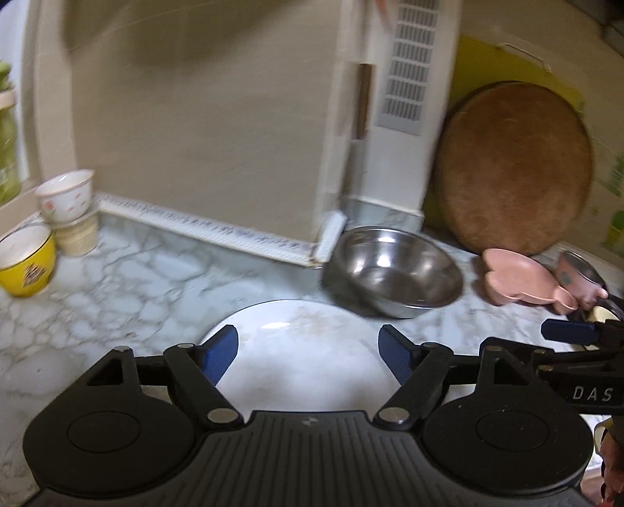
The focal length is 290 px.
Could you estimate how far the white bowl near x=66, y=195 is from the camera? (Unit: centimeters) 31.8cm from the camera.
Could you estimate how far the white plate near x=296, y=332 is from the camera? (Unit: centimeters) 31.9cm from the camera.
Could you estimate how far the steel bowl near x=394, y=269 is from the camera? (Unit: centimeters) 45.6cm from the camera.
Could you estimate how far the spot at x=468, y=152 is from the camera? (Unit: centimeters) 43.6cm from the camera.
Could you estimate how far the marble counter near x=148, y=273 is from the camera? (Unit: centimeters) 38.6cm from the camera.
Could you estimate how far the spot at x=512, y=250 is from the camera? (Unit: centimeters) 52.4cm from the camera.
